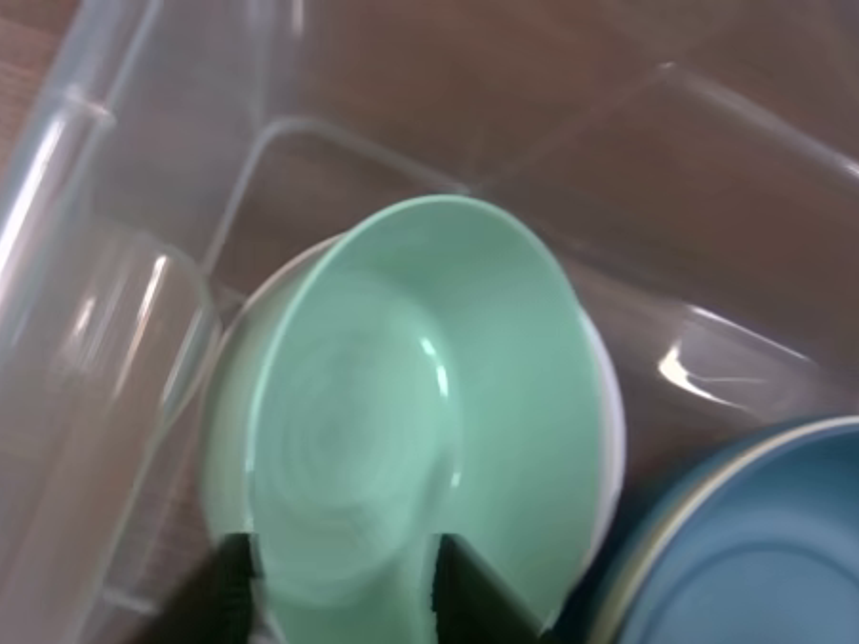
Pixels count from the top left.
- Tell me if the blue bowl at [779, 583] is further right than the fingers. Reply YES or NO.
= YES
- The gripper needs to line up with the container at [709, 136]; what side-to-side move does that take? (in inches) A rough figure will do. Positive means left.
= -6
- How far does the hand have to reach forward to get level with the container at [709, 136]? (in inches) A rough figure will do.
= 8
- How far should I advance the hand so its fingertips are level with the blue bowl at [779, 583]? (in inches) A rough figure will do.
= 3
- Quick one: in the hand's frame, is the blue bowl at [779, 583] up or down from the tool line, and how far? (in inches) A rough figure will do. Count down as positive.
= 4
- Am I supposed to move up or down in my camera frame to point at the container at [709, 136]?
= up
